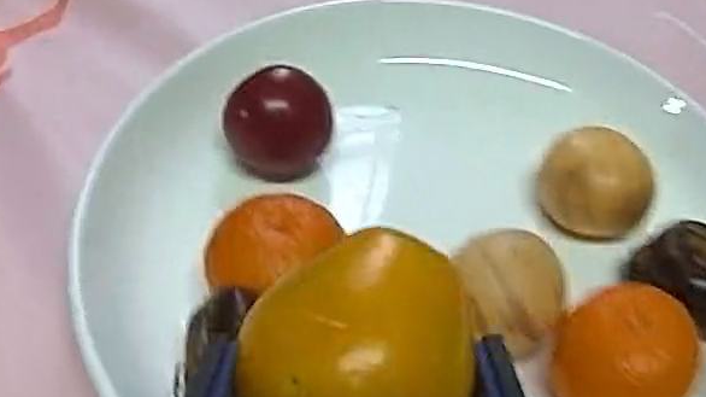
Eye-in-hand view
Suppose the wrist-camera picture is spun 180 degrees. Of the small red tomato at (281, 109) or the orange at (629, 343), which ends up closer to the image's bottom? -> the small red tomato
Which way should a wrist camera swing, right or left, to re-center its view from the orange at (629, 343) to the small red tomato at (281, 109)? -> left
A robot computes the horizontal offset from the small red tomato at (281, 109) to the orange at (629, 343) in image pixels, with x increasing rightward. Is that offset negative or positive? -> positive
